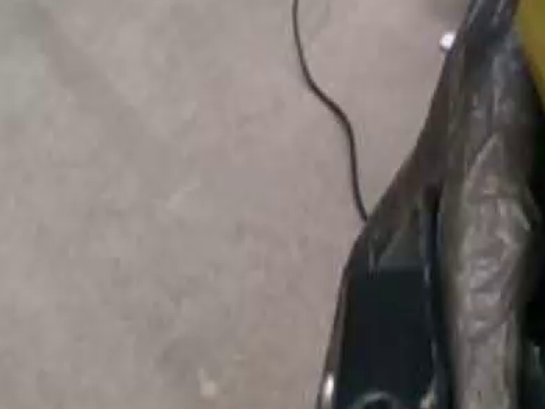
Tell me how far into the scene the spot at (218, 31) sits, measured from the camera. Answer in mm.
The camera is separated from the spot at (218, 31) by 1032 millimetres.
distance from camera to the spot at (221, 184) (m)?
Along the camera's viewing axis, the spot at (221, 184) is 0.82 metres out.
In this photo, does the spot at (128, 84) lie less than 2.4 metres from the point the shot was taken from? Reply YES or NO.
YES.
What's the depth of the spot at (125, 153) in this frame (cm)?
The spot at (125, 153) appears at a camera distance of 88 centimetres.
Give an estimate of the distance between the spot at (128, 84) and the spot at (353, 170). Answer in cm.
The direct distance between the spot at (128, 84) and the spot at (353, 170) works out to 34 centimetres.
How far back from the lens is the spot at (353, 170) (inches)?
The camera sees the spot at (353, 170) at a depth of 32 inches.
